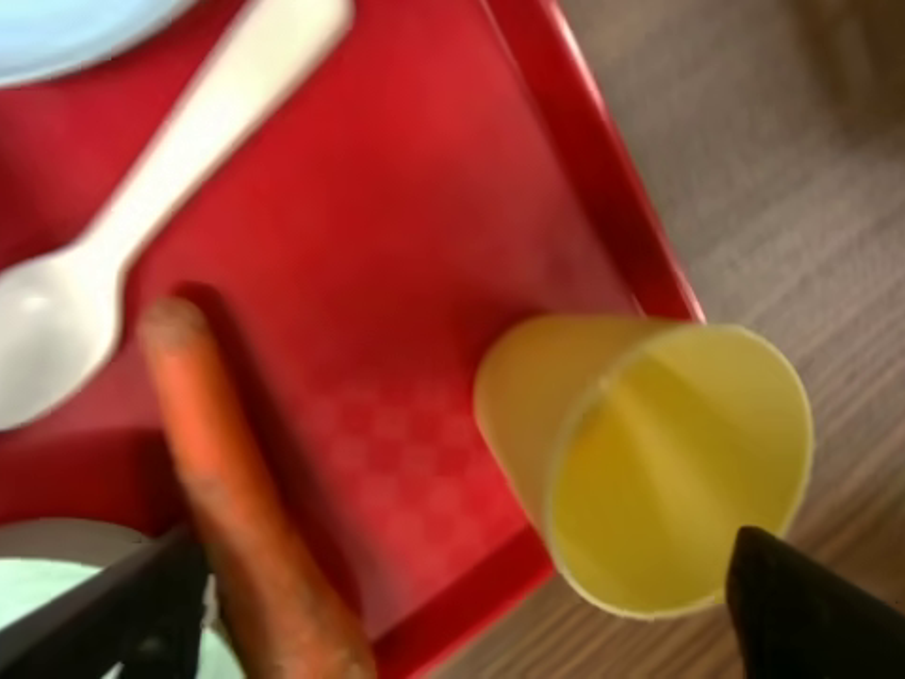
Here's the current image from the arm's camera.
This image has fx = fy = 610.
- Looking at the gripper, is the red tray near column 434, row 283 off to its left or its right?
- Left.
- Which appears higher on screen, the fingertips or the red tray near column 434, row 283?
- The red tray near column 434, row 283.
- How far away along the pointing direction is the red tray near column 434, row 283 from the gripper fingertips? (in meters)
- 0.123m.
